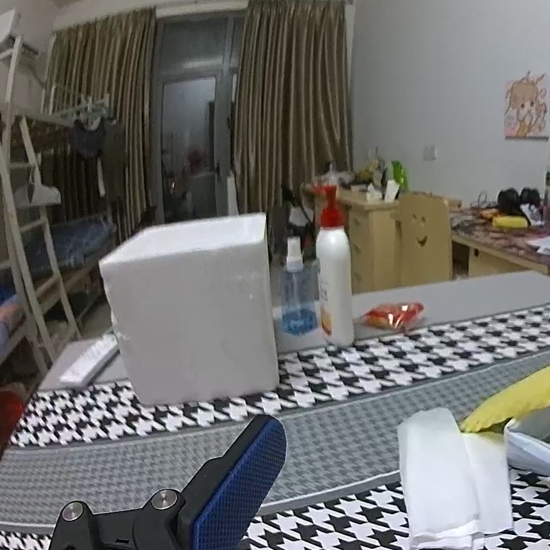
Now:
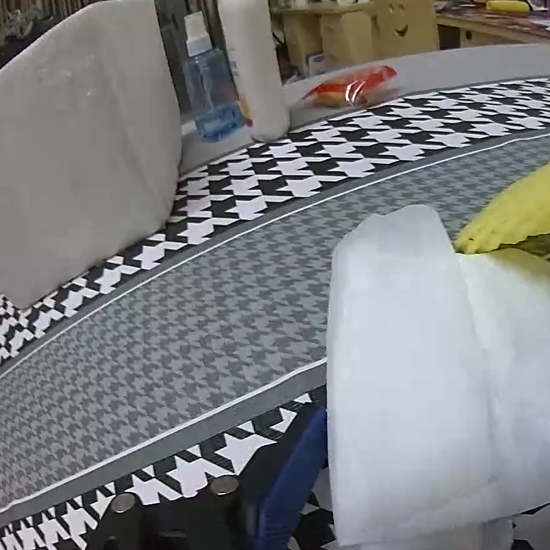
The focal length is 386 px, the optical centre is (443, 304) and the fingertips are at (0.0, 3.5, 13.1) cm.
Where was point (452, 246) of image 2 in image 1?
[458, 428]
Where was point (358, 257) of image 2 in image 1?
[413, 430]
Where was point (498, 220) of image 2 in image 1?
[479, 416]
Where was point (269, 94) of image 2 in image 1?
[344, 316]
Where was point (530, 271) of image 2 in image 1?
[494, 440]
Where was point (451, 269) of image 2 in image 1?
[458, 438]
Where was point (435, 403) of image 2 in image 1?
[447, 486]
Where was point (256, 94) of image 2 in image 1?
[337, 315]
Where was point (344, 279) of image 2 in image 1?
[407, 439]
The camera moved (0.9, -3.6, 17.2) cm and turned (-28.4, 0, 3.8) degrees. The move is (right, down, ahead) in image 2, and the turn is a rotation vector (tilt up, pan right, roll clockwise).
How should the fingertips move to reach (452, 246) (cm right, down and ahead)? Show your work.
In image 1: (458, 428)
Lens distortion: too large to triangulate
Depth ≈ 15.3 cm
Right of the camera = (x - centre x) × depth / focal length = (452 - 443) × 15.3 / 386 = 0.4 cm
Down from the camera = (y - centre y) × depth / focal length = (246 - 304) × 15.3 / 386 = -2.3 cm
Offset = (right, down, depth) - fingertips = (0.4, -2.3, 15.3) - (0.0, 3.5, 13.1) = (0.4, -5.8, 2.2) cm
Between the fingers? no
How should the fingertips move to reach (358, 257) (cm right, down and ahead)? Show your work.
In image 1: (413, 430)
Lens distortion: small
With the camera's turn undone = (413, 430) rotated by (28.4, 0, -3.8) degrees = (416, 235)
Disparity in x = 416 - 358 = 58 px
Pixels from centre = 416 - 443 = -27 px
Depth = (focal length × move right - pixels from centre × move ahead) / disparity = (386 × 0.9 - (-27) × 17.2) / 58 = (347.4 - (-464.4)) / 58 = 811.8 / 58 = 14.0 cm
Right of the camera = (x - centre x) × depth / focal length = (358 - 443) × 14.0 / 386 = -3.1 cm
Down from the camera = (y - centre y) × depth / focal length = (257 - 304) × 14.0 / 386 = -1.7 cm
Offset = (right, down, depth) - fingertips = (-3.1, -1.7, 14.0) - (0.0, 3.5, 13.1) = (-3.1, -5.2, 0.9) cm
Between the fingers? no
